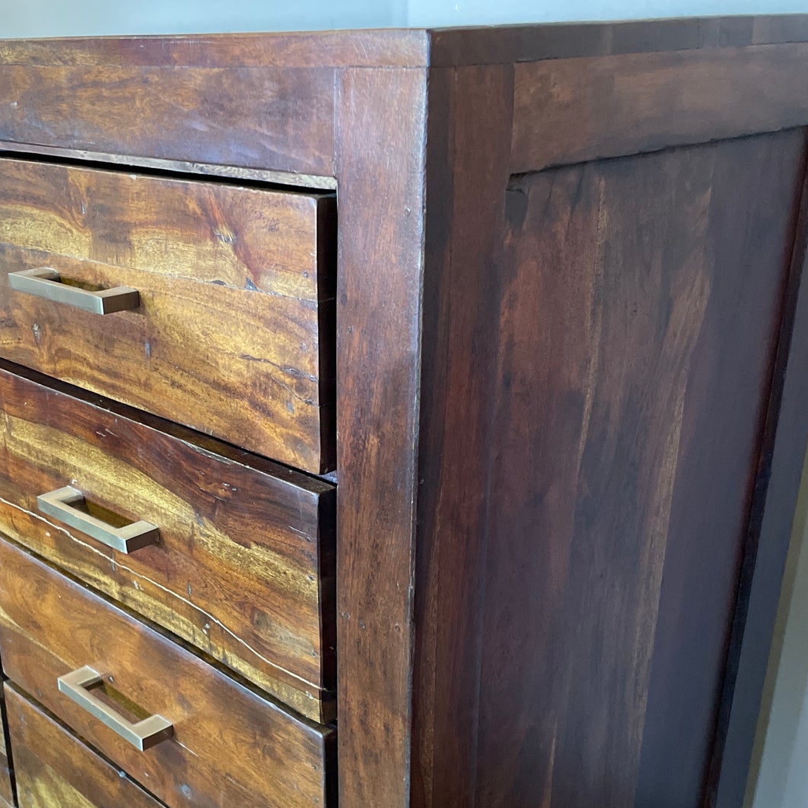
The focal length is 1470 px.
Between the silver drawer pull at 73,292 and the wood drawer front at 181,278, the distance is 0.14 m.
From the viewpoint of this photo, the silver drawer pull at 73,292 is 1.66 m away.
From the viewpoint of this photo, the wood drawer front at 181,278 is 1.59 m away.
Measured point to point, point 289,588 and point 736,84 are 0.72 m apart.
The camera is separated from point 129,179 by 1.62 m.
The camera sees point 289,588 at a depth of 1.60 m.
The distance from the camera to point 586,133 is 1.44 m.
